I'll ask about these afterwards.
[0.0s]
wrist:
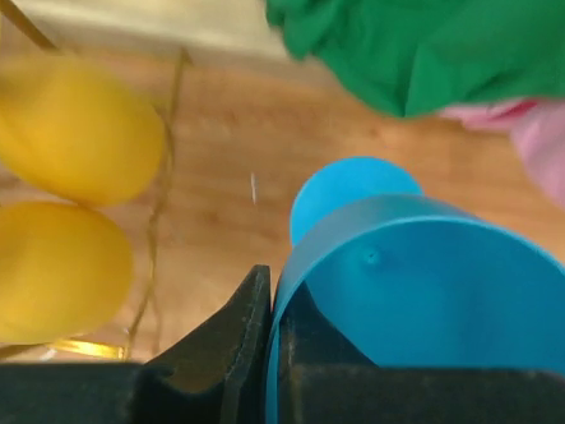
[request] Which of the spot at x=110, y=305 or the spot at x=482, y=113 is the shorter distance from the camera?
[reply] The spot at x=110, y=305, I think.
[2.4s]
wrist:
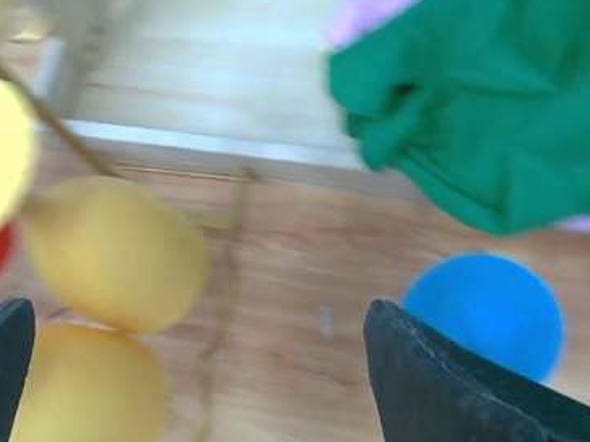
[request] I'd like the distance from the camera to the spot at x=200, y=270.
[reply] Looks like 14.3 in.
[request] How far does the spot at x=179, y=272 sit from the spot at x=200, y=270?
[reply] I'd say 0.9 in.
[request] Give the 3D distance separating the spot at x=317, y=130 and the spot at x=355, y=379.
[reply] Straight line: 8.7 in.
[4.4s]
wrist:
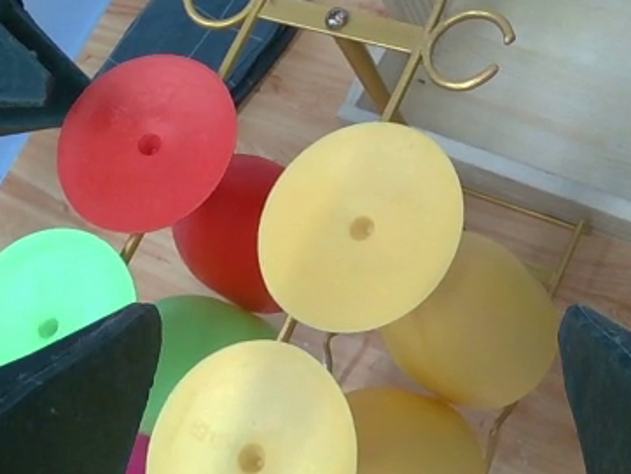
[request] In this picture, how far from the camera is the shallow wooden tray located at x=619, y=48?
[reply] 22.2 in, roughly.
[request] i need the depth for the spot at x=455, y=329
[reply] 11.0 in, roughly.
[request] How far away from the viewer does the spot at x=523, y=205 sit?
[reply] Its depth is about 21.7 in.
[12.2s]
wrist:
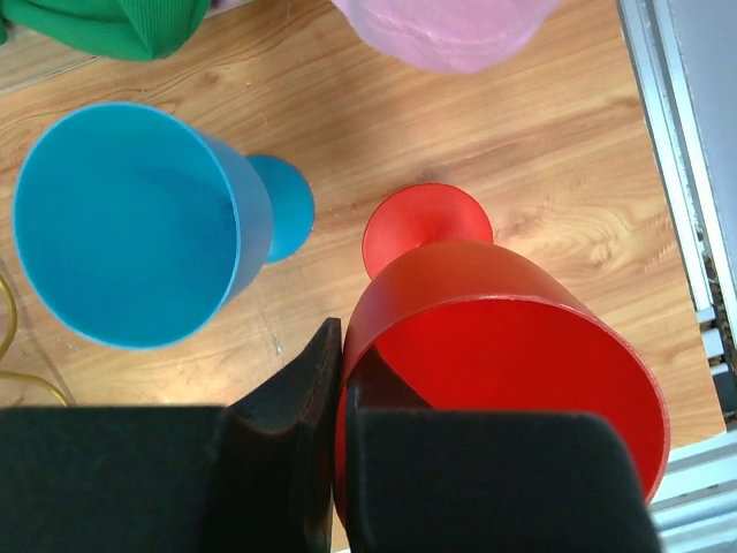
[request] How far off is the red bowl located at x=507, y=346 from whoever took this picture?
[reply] 6.1 in or so.
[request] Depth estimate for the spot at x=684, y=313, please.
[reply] 12.5 in, roughly.
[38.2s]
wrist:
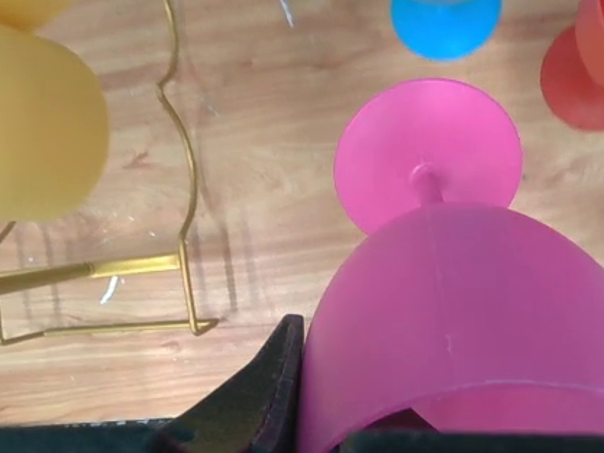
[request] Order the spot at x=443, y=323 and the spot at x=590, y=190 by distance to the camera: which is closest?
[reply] I'd say the spot at x=443, y=323.
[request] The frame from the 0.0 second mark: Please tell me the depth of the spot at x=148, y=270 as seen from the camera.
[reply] Depth: 19.3 in.
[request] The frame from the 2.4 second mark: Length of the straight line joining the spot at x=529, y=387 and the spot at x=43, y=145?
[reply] Close to 24.7 in.
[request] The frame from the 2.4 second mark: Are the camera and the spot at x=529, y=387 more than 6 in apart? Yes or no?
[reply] No
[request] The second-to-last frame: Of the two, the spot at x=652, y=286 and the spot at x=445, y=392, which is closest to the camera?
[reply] The spot at x=445, y=392, I think.
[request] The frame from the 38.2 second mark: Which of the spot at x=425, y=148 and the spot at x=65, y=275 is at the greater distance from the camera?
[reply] It's the spot at x=65, y=275.
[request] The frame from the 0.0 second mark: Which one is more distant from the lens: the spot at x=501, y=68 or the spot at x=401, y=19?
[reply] The spot at x=401, y=19 sits farther back.
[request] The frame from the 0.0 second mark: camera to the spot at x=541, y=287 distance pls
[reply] Roughly 4.9 in.
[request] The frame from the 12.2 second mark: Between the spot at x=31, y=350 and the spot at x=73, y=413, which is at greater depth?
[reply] The spot at x=31, y=350, I'd say.
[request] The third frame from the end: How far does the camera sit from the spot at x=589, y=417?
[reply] Maybe 4.9 in.
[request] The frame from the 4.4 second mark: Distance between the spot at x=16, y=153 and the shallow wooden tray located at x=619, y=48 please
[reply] About 27.6 in, straight-line.
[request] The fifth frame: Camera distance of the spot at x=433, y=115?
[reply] That's 8.3 in.
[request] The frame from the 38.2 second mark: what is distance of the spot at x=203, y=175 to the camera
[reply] About 17.1 in from the camera.
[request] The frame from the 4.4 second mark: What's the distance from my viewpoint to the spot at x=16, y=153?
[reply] About 34.3 in from the camera.
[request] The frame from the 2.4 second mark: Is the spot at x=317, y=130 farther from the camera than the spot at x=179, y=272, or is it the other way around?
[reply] I'd go with the spot at x=317, y=130.
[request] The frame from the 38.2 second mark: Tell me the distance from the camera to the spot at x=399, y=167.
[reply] Somewhere near 8.6 in.
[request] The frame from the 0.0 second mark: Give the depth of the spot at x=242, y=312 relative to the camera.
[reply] The camera is 4.2 in from the spot at x=242, y=312.
